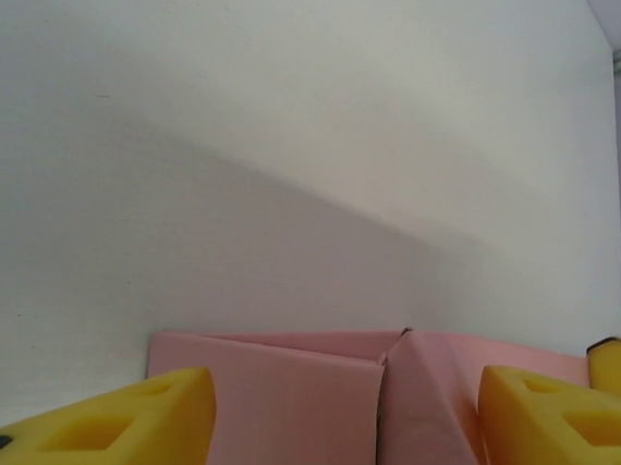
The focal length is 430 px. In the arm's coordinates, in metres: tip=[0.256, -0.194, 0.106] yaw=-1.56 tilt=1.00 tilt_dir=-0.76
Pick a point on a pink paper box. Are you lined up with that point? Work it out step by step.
Pink paper box: at (301, 396)
Spot straight below the gripper: (347, 384)
Error right in the picture ≈ 0.000 m
Error up in the picture ≈ -0.005 m
Picture right, in the arm's axes = (cos(yaw), sin(yaw)) = (cos(-1.56), sin(-1.56)) = (0.011, -1.000)
Picture up, in the arm's axes = (-sin(yaw), cos(yaw)) = (1.000, 0.011)
Move = error right × picture right + error up × picture up = 0.000 × (0.011, -1.000) + (-0.005) × (1.000, 0.011) = (-0.005, 0.000) m
Target = tip + move = (0.256, -0.194) + (-0.005, 0.000) = (0.251, -0.194) m
Distance to move = √((-0.005)² + 0.000²) = 0.005 m
Lined up (within 0.02 m)? 0.005 < 0.02, so yes
